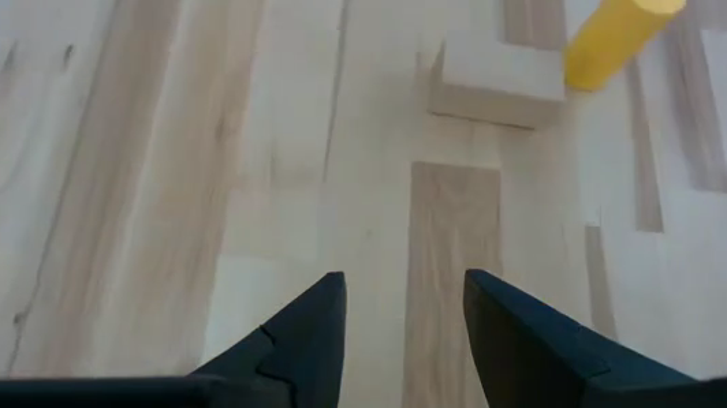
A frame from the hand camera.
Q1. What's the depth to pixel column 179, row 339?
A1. 190 millimeters

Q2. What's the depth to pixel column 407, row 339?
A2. 199 millimeters

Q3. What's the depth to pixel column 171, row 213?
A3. 207 millimeters

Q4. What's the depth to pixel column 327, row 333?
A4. 77 millimeters

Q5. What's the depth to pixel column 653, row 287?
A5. 217 millimeters

